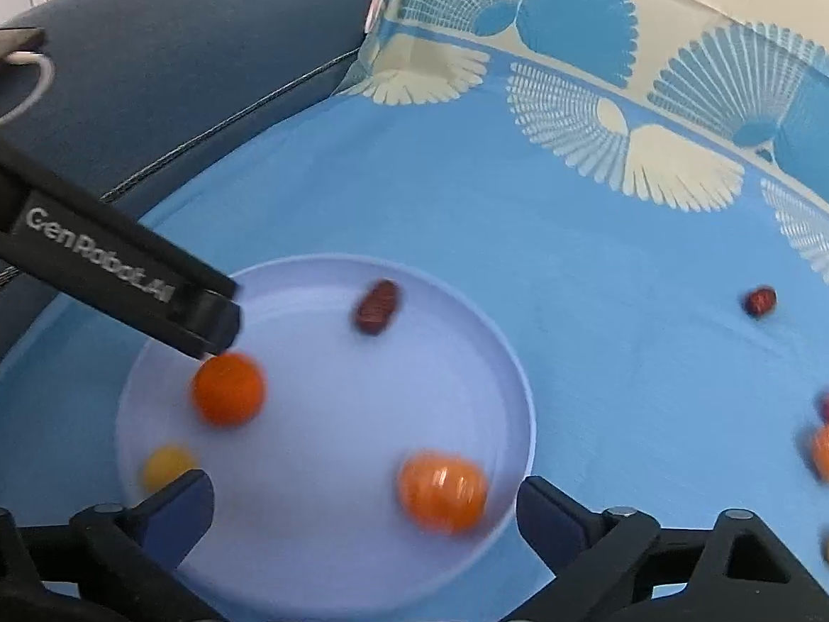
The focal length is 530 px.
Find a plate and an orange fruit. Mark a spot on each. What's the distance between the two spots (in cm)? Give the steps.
Plate: at (313, 535), depth ≈ 22.2 cm
Orange fruit: at (226, 387), depth ≈ 24.2 cm
Difference across the image ≈ 7.6 cm
Depth difference = 24.2 − 22.2 = 2.0 cm
Straight-line distance = √(difference across the image² + depth difference²) = √(7.6² + 2.0²) = 7.9 cm
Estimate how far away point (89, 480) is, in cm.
23.1
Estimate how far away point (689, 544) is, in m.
0.079
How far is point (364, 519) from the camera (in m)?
0.227
